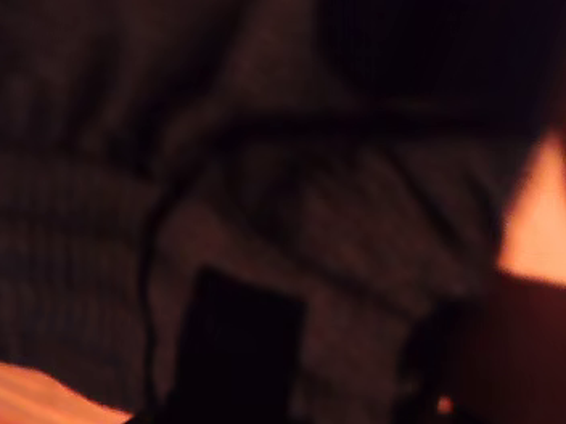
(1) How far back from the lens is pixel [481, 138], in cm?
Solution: approx. 12.2 cm
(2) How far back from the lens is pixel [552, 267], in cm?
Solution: approx. 12.0 cm
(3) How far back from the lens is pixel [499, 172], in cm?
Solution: approx. 12.2 cm
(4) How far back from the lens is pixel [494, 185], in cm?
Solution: approx. 12.2 cm
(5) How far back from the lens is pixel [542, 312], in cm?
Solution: approx. 12.3 cm
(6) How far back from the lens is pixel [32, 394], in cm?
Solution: approx. 22.8 cm
